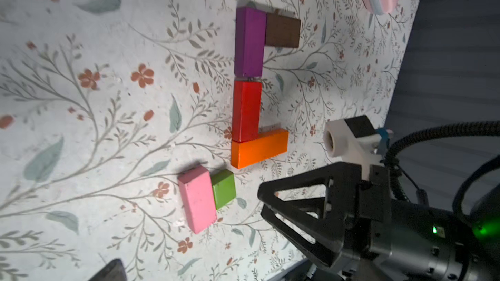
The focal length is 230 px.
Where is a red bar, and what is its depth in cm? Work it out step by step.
Location: (246, 89)
Edges: (245, 141), (248, 81)
Apparent span = sqrt((248 - 245)**2 + (141 - 81)**2) = 60 px
Physical span ~ 5.9 cm
Depth = focal length * physical span / apparent span = 230 * 5.9 / 60 = 22.6 cm
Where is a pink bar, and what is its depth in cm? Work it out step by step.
Location: (195, 186)
Edges: (191, 169), (205, 228)
Apparent span = sqrt((205 - 191)**2 + (228 - 169)**2) = 61 px
Physical span ~ 6.0 cm
Depth = focal length * physical span / apparent span = 230 * 6.0 / 61 = 22.6 cm
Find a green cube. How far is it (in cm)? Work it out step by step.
Location: (223, 180)
Edges: (221, 171), (226, 204)
Apparent span = sqrt((226 - 221)**2 + (204 - 171)**2) = 33 px
Physical span ~ 3.4 cm
Depth = focal length * physical span / apparent span = 230 * 3.4 / 33 = 23.7 cm
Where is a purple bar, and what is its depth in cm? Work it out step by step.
Location: (250, 17)
Edges: (235, 41), (264, 42)
Apparent span = sqrt((264 - 235)**2 + (42 - 41)**2) = 29 px
Physical span ~ 2.9 cm
Depth = focal length * physical span / apparent span = 230 * 2.9 / 29 = 23.0 cm
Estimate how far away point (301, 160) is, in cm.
36.9
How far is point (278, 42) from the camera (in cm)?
24.9
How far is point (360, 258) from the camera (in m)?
0.163
